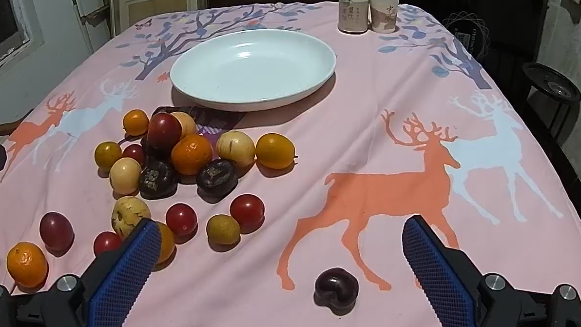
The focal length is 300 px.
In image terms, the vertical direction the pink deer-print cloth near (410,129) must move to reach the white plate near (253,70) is up.
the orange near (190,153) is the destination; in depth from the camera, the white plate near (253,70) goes closer
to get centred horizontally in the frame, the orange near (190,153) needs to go right.
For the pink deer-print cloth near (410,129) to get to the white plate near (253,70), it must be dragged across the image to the left.
